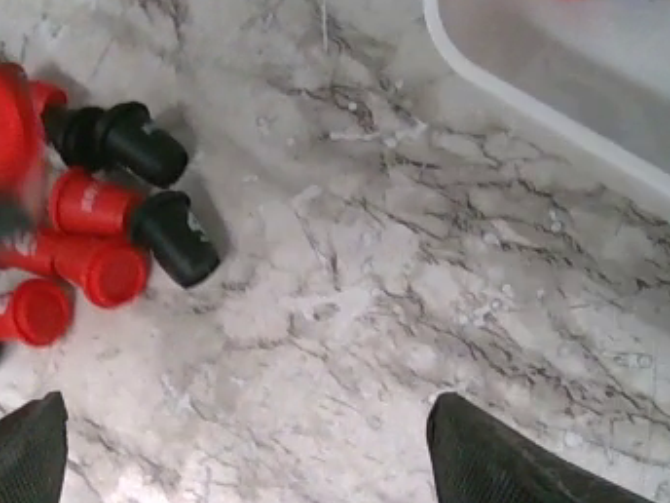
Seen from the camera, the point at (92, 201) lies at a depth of 38 cm.
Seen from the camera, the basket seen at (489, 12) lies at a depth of 35 cm.
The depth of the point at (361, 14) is 39 cm.
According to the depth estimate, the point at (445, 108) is 36 cm from the camera.
